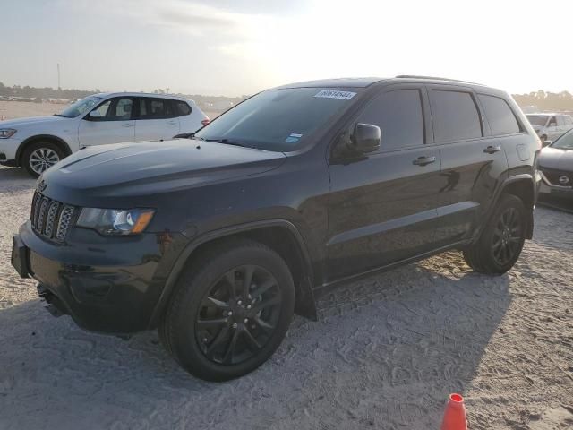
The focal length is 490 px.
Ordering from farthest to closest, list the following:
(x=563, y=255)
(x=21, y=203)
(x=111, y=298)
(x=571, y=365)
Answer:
(x=21, y=203), (x=563, y=255), (x=571, y=365), (x=111, y=298)

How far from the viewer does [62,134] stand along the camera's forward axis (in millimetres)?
8977

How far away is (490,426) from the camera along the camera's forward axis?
263cm

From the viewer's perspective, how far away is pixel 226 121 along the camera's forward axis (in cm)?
415

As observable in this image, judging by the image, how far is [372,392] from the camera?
288cm

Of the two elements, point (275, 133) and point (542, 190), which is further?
point (542, 190)

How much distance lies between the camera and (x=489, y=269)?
473 cm

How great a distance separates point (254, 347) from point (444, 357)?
4.25 ft

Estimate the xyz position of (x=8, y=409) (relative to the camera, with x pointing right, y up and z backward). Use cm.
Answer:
(-149, -105, -263)

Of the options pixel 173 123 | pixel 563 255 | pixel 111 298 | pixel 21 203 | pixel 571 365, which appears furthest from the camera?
pixel 173 123

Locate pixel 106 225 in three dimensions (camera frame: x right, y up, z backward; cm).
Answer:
(-92, -5, -252)

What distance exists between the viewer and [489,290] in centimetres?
450

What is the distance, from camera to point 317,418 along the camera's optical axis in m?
2.64

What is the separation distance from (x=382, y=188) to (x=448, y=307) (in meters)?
1.34

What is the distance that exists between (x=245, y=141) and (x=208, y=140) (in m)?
0.41

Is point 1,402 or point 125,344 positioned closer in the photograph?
point 1,402

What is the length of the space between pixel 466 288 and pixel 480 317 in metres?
0.64

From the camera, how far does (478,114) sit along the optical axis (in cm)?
447

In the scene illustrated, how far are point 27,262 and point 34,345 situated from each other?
27.9 inches

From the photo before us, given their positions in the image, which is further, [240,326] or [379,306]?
[379,306]

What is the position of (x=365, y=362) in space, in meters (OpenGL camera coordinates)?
(0.52, -0.97, -3.21)

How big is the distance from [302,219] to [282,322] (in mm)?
674

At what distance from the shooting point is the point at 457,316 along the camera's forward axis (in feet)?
12.9
